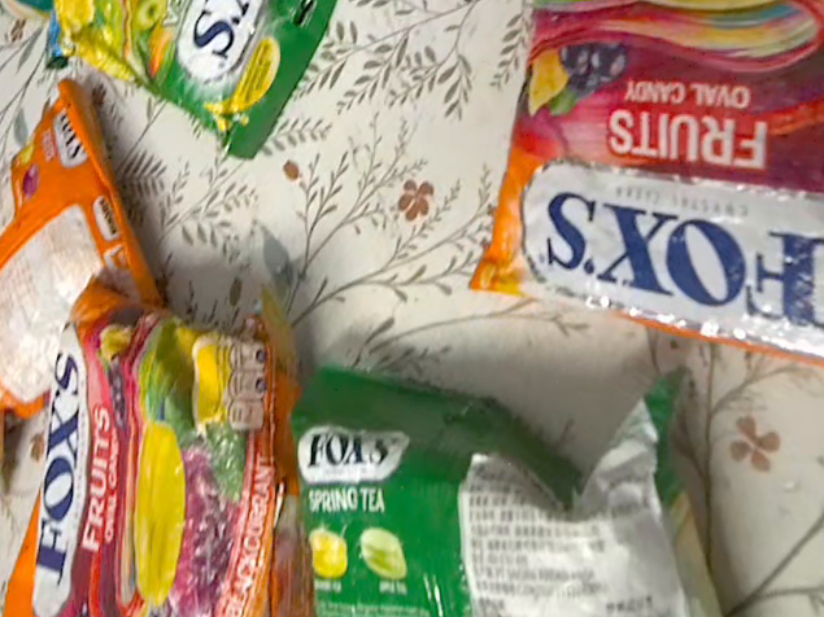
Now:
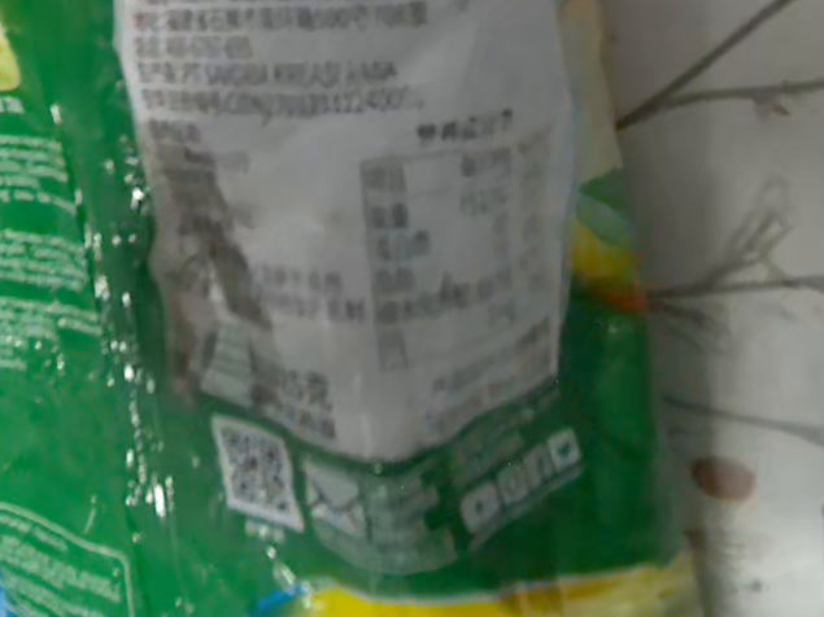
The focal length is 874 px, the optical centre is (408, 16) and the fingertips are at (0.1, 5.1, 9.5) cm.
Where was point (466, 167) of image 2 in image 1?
out of view
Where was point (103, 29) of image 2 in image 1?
[454, 547]
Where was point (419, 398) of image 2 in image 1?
out of view
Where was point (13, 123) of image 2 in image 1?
[400, 599]
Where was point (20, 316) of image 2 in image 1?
out of view
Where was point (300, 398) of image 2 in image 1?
out of view
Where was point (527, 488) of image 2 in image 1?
out of view
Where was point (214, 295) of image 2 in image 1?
out of view
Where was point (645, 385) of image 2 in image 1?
out of view
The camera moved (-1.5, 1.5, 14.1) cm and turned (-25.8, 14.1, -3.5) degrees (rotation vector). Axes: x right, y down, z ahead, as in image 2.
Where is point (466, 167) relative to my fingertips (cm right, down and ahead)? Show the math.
Match in image 1: out of view, so can't triangulate
Depth ≈ 9.0 cm
Right of the camera = (x − centre x) × depth ÷ focal length = (466 − 408) × 9.0 ÷ 874 = 0.6 cm
Down from the camera = (y − centre y) × depth ÷ focal length = (167 − 16) × 9.0 ÷ 874 = 1.6 cm
Offset = (right, down, depth) − fingertips = (0.6, 1.6, 9.0) − (0.1, 5.1, 9.5) = (0.5, -3.5, -0.5) cm
Between the fingers? no
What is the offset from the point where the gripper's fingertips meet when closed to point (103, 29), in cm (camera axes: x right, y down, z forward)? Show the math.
Match in image 1: (454, 547)
Lens distortion: small
Without the rotation = (454, 547) rotated by (25.8, -14.1, 3.5) degrees = (225, 99)
Parallax in x = 225 − 103 = 122 px
Pixels from centre = 225 − 408 = -183 px
Depth = (focal length × move right − pixels from centre × move ahead) ÷ parallax = (874 × (-1.5) − (-183) × 14.1) ÷ 122 = (-1311 − (-2580.3)) ÷ 122 = 1269.3 ÷ 122 = 10.4 cm
Right of the camera = (x − centre x) × depth ÷ focal length = (103 − 408) × 10.4 ÷ 874 = -3.6 cm
Down from the camera = (y − centre y) × depth ÷ focal length = (29 − 16) × 10.4 ÷ 874 = 0.2 cm
Offset = (right, down, depth) − fingertips = (-3.6, 0.2, 10.4) − (0.1, 5.1, 9.5) = (-3.7, -4.9, 0.9) cm
Between the fingers? no
